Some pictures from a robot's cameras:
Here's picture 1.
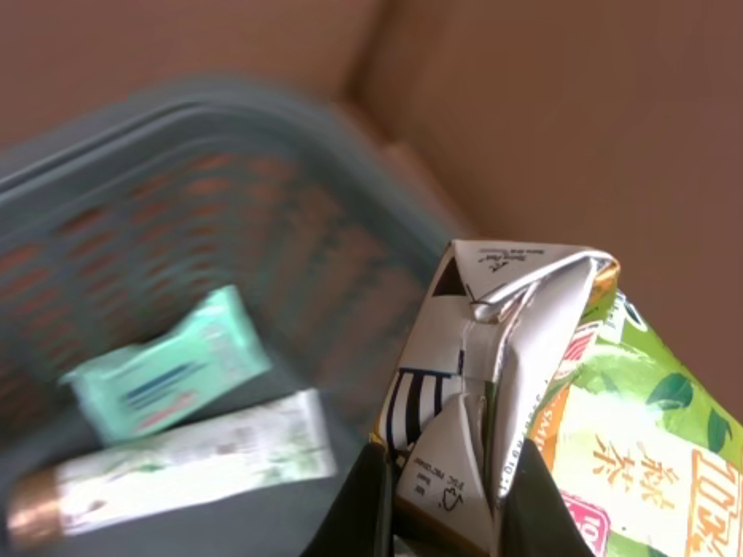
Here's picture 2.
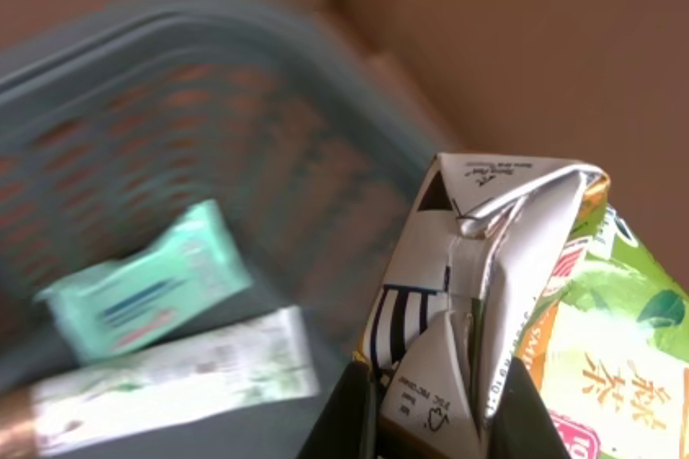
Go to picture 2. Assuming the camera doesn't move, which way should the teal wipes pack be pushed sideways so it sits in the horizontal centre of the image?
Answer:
Right
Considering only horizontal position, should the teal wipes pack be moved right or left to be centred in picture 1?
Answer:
Right
